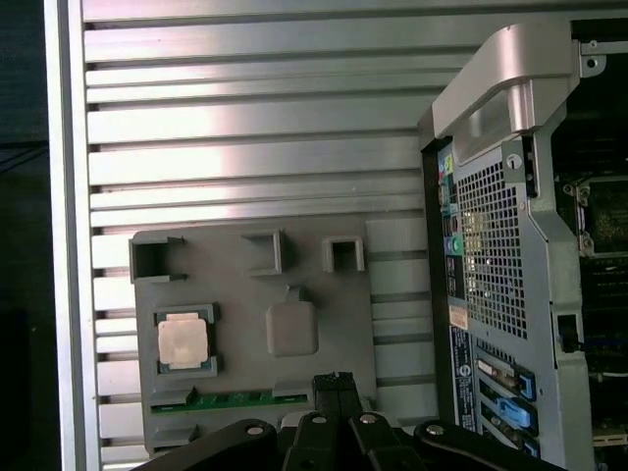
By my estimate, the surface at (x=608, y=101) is 311 millimeters from the camera.
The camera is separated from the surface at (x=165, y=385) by 357 millimeters.
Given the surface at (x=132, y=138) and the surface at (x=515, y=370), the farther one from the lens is the surface at (x=132, y=138).
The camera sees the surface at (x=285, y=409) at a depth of 358 millimeters.
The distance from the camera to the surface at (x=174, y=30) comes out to 376 millimeters.
